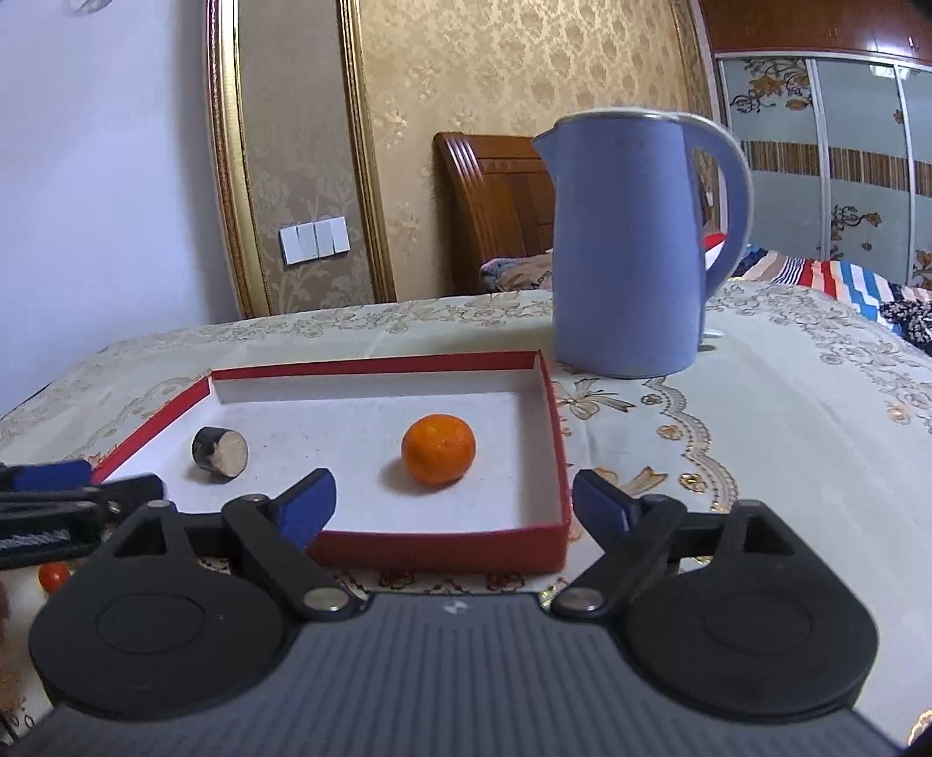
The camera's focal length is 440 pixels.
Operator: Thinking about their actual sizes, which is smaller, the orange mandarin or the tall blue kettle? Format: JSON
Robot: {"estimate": "orange mandarin"}
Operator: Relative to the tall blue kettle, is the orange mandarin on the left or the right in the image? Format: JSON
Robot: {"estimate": "left"}
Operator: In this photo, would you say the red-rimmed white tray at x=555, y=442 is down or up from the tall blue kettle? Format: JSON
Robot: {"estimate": "down"}
